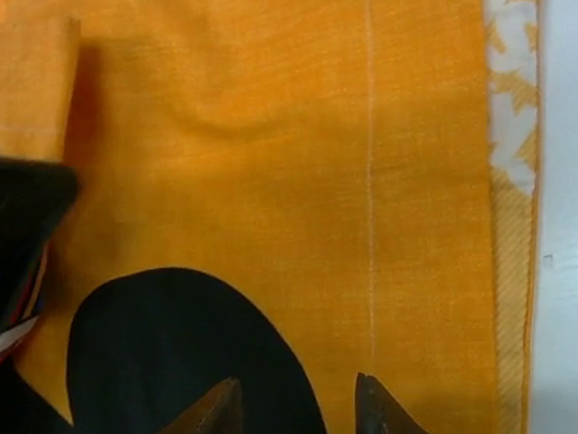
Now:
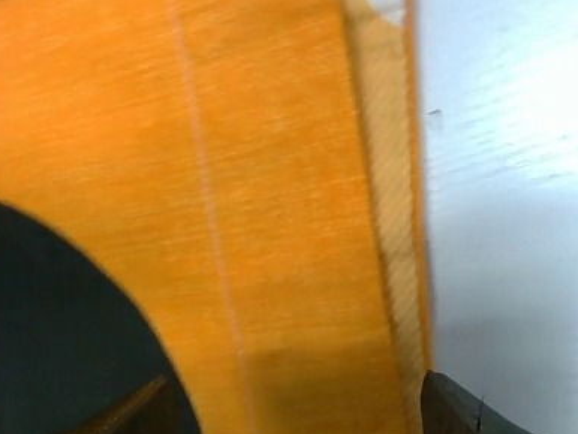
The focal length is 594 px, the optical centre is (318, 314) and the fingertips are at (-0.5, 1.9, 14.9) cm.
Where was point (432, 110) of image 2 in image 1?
[546, 255]
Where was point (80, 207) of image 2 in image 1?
[273, 288]
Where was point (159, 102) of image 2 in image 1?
[346, 224]
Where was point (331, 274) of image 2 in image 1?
[457, 361]
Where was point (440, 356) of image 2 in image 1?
out of view
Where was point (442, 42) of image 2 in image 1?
[558, 210]
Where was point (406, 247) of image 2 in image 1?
[517, 348]
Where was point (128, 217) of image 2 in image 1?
[309, 300]
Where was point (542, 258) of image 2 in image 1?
out of view
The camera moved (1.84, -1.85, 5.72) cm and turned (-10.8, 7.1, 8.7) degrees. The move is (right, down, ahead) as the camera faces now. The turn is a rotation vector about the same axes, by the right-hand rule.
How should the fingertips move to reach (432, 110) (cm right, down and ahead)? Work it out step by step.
In image 1: (546, 255)
Lens distortion: small
Without the rotation = (546, 255) rotated by (10.8, -7.1, -8.7) degrees = (453, 114)
Disparity in x = 453 − 432 = 21 px
Pixels from centre = 453 − 318 = 135 px
Depth = (focal length × move right − pixels from centre × move ahead) / disparity = (594 × 1.84 − 135 × 5.72) / 21 = (1092.96 − 772.2) / 21 = 320.76 / 21 = 15.3 cm
Right of the camera = (x − centre x) × depth / focal length = (432 − 318) × 15.3 / 594 = 2.9 cm
Down from the camera = (y − centre y) × depth / focal length = (110 − 314) × 15.3 / 594 = -5.3 cm
Offset = (right, down, depth) − fingertips = (2.9, -5.3, 15.3) − (-0.5, 1.9, 14.9) = (3.4, -7.2, 0.4) cm
Is that point where the fingertips would close? no
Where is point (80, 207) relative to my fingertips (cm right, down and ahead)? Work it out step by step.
In image 1: (273, 288)
Lens distortion: small
Without the rotation = (273, 288) rotated by (10.8, -7.1, -8.7) degrees = (183, 186)
Disparity in x = 183 − 80 = 103 px
Pixels from centre = 183 − 318 = -135 px
Depth = (focal length × move right − pixels from centre × move ahead) / disparity = (594 × 1.84 − (-135) × 5.72) / 103 = (1092.96 − (-772.2)) / 103 = 1865.16 / 103 = 18.1 cm
Right of the camera = (x − centre x) × depth / focal length = (80 − 318) × 18.1 / 594 = -7.3 cm
Down from the camera = (y − centre y) × depth / focal length = (207 − 314) × 18.1 / 594 = -3.3 cm
Offset = (right, down, depth) − fingertips = (-7.3, -3.3, 18.1) − (-0.5, 1.9, 14.9) = (-6.8, -5.2, 3.2) cm
Is that point where the fingertips would close? no
